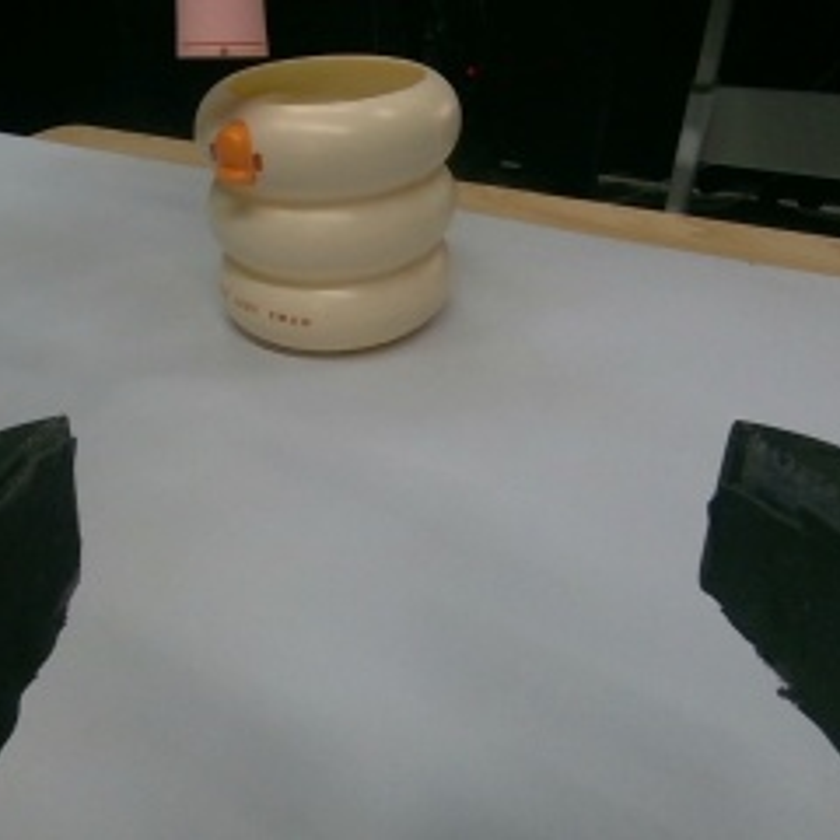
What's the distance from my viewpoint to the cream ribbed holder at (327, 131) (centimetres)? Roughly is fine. 26
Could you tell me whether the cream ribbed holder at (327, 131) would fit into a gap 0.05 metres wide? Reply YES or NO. NO
